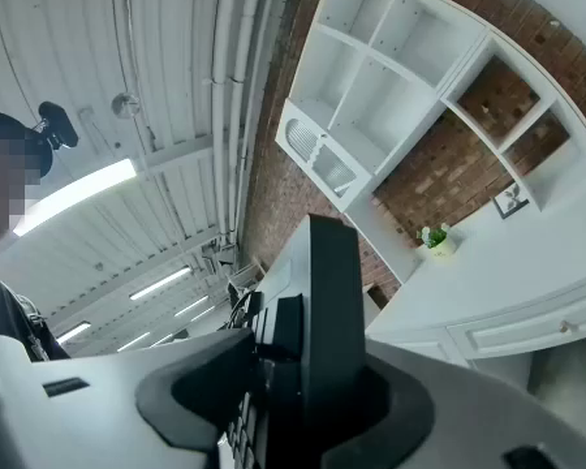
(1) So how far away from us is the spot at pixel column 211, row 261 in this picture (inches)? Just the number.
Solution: 158.1
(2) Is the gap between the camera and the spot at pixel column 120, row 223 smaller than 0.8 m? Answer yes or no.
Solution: No.
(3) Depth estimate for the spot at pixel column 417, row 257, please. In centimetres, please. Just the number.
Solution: 107.1
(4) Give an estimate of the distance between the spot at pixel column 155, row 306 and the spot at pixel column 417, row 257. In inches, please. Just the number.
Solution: 209.4
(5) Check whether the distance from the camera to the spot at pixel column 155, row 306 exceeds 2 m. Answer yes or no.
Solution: Yes.
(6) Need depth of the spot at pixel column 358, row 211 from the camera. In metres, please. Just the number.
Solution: 1.106
